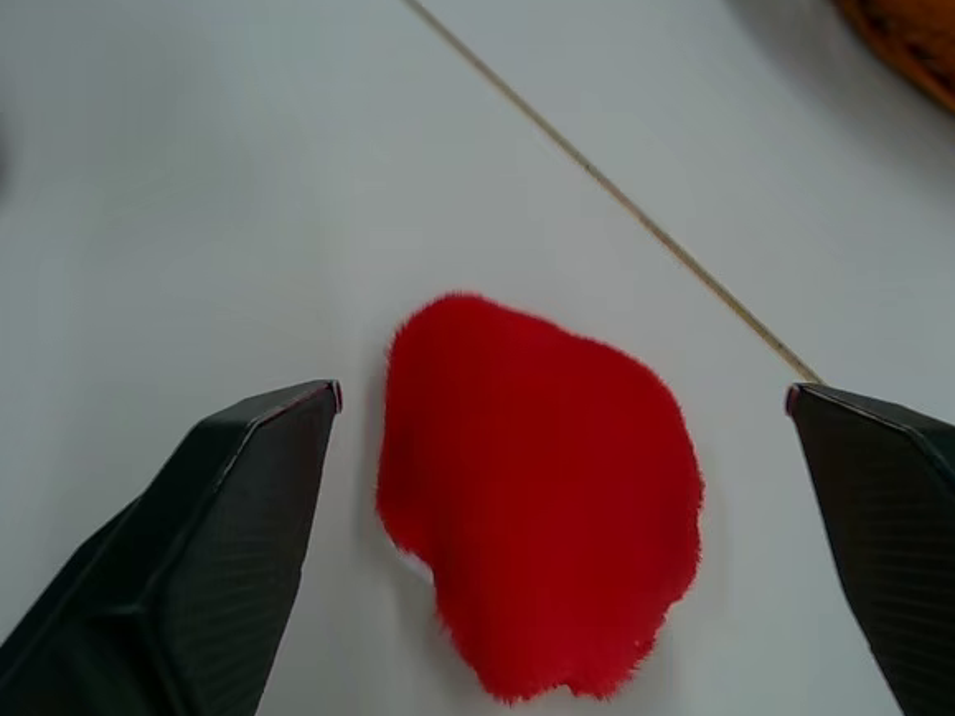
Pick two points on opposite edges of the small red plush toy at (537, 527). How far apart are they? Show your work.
True span ≈ 7.3 cm
Edge pixels: (528, 698), (549, 322)
Span in the image = √((549 - 528)² + (698 - 322)²) = 377 px
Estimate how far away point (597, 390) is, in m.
0.129
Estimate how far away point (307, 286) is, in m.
0.158
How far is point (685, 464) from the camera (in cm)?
13.1
